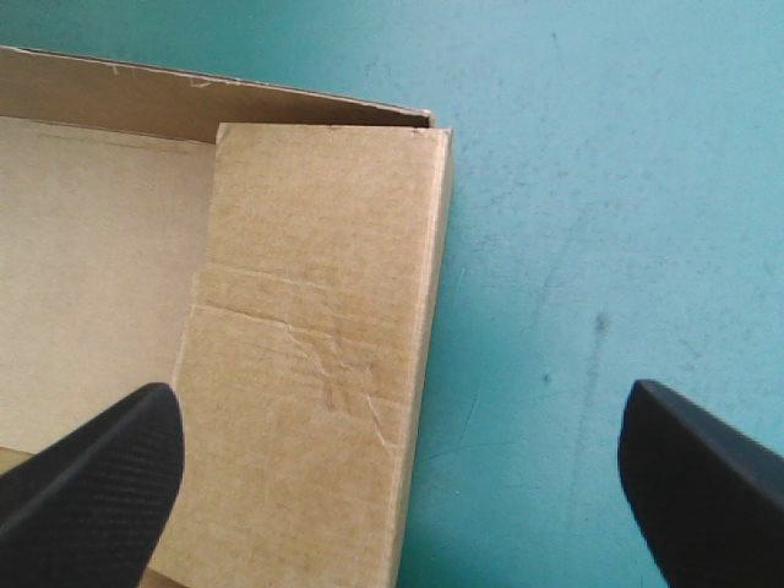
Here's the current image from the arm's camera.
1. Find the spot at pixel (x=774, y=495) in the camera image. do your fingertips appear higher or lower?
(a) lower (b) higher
b
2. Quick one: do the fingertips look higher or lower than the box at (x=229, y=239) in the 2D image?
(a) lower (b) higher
a
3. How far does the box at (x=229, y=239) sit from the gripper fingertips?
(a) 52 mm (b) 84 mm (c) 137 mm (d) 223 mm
c
